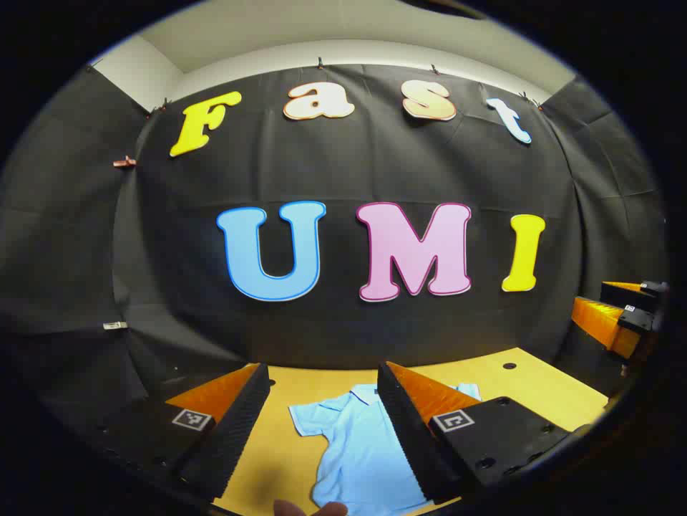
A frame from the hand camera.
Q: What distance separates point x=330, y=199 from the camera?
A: 65.1 centimeters
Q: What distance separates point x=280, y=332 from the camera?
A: 70.7 centimeters
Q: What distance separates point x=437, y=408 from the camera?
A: 7.9 centimeters
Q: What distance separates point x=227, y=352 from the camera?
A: 71.2 centimeters
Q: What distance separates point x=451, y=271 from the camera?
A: 65.1 centimeters
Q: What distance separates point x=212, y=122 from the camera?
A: 62.0 centimeters
